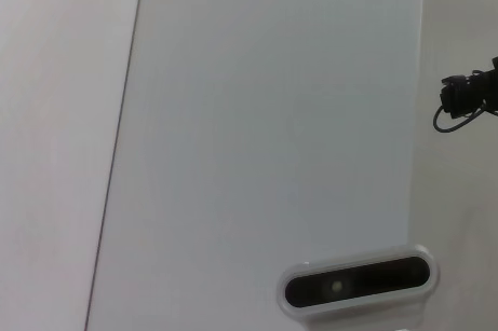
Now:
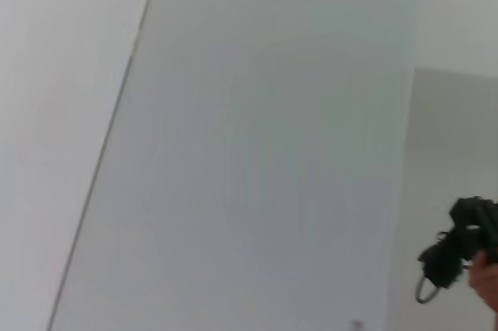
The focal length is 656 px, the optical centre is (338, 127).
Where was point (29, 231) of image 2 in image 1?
[72, 125]
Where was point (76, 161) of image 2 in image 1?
[106, 59]
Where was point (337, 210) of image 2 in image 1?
[358, 89]
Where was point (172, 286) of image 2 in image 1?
[209, 168]
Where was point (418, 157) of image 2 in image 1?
[448, 37]
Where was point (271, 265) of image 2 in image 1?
[299, 144]
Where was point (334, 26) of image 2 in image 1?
out of view
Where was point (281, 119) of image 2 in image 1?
[297, 4]
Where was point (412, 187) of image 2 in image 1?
[443, 67]
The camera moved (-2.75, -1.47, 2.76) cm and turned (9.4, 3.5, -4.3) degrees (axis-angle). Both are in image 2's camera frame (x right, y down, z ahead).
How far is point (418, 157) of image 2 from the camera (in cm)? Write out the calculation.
Same point in image 1: (448, 37)
Lens distortion: small
Corrected for the turn = (448, 37) rotated by (-9.4, -3.5, 4.3) degrees = (409, 152)
Shift in x = 409 - 418 = -9 px, too small to triangulate
Estimated depth ≈ 201.2 cm
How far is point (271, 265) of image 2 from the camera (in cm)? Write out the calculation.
Same point in image 1: (299, 144)
Lens distortion: small
Corrected for the turn = (299, 144) rotated by (-9.4, -3.5, 4.3) degrees = (252, 249)
Shift in x = 252 - 271 = -19 px
Pixels from centre = 252 - 338 = -86 px
Depth = (focal length * move right - pixels from centre * move ahead) / shift = (656 * (-2.75) - (-86) * 2.76) / (-19) = (-1804 - (-237.36)) / (-19) = -1566.64 / (-19) = 82.5 cm
